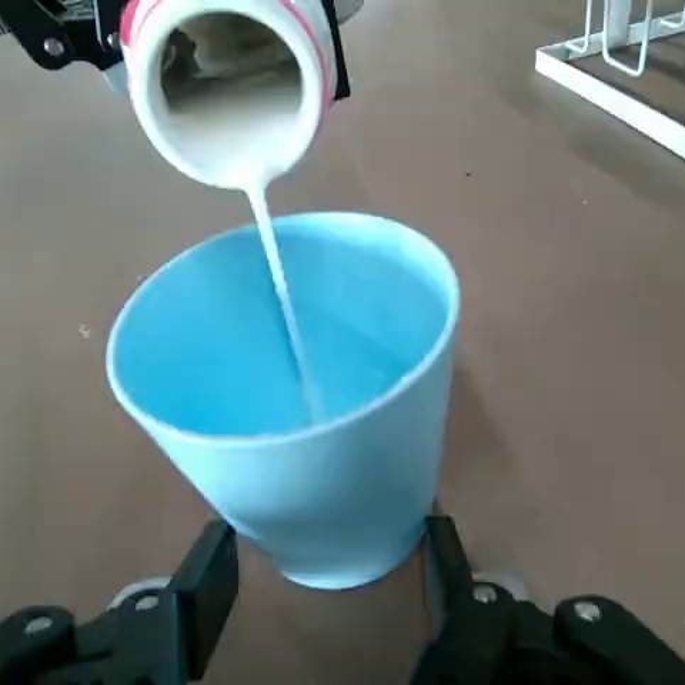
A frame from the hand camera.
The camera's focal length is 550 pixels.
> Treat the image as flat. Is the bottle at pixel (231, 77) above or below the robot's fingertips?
The bottle at pixel (231, 77) appears above the robot's fingertips in the image.
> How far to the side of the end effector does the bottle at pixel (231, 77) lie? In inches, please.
Maybe 1.0 in left.
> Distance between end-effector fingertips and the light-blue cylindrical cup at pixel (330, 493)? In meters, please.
Approximately 0.057 m.
